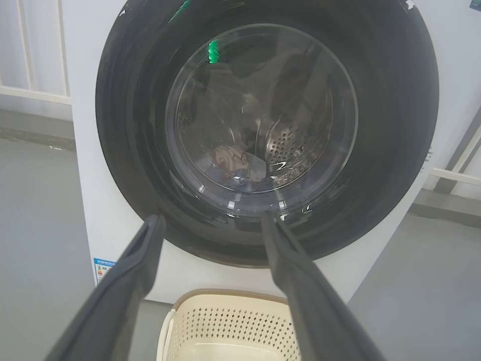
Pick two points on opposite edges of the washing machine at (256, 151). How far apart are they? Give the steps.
True size ~ 58.3 cm
Opposite edges: (77, 151), (441, 151)
Size in the image = 441 - 77 = 364 px
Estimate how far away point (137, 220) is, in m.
0.465
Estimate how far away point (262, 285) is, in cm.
50.9
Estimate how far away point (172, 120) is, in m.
0.393
